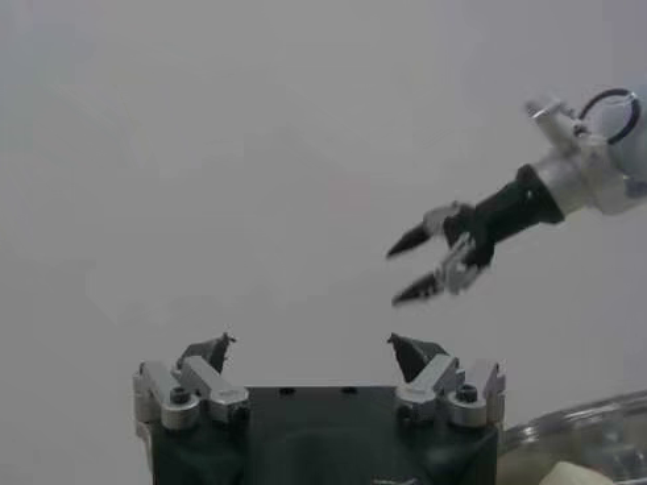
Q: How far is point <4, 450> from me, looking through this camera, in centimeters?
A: The distance between the lens and point <4, 450> is 58 centimetres.
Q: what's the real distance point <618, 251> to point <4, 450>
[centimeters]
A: A straight line from point <618, 251> to point <4, 450> would be 100 centimetres long.
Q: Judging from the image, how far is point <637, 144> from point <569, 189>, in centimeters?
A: The distance of point <637, 144> from point <569, 189> is about 6 centimetres.
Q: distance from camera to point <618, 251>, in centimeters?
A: Point <618, 251> has a depth from the camera of 76 centimetres.
